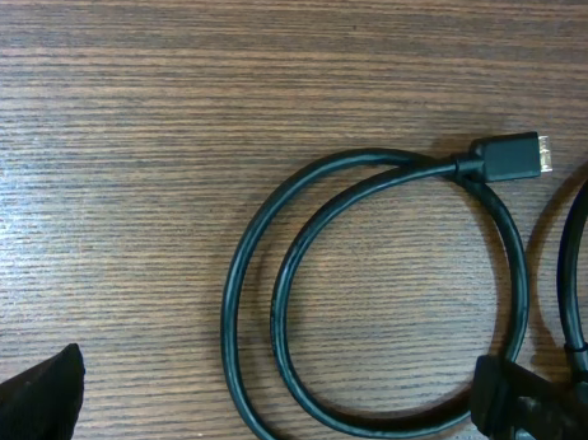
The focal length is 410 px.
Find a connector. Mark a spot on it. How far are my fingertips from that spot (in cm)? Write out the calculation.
Where the fingertips would meet: at (282, 375), depth ≈ 9.5 cm
Connector: at (512, 154), depth ≈ 13.8 cm
Forward = object depth − fingertip depth = 13.8 − 9.5 = 4.3 cm
Right of the fingertips ≈ 7.7 cm
Down from the fingertips ≈ -5.8 cm
Distance = √(forward² + right² + down²) = √(4.3² + 7.7² + (-5.8)²) = 10.6 cm
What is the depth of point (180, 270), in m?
0.14
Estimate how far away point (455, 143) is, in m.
0.15
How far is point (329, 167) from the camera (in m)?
0.14
